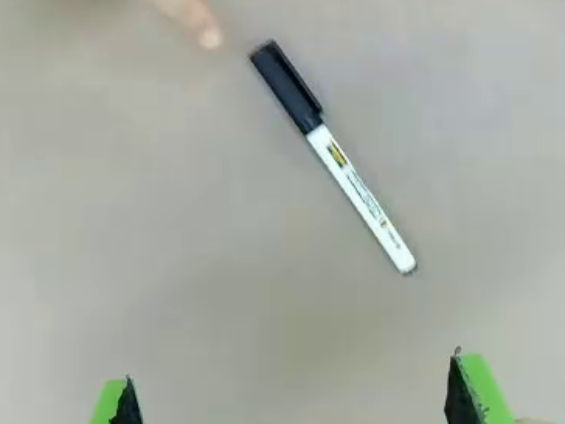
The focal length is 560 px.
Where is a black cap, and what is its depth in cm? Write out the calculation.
Position in the image: (280, 73)
Opposite edges: (260, 47), (317, 126)
Apparent size = √((317 - 260)² + (126 - 47)²) = 97 px
Physical size ≈ 4.9 cm
Depth = focal length · physical size / apparent size = 560 · 4.9 / 97 = 28.3 cm
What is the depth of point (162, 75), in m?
0.291
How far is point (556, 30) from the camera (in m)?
0.260
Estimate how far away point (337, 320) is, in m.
0.303
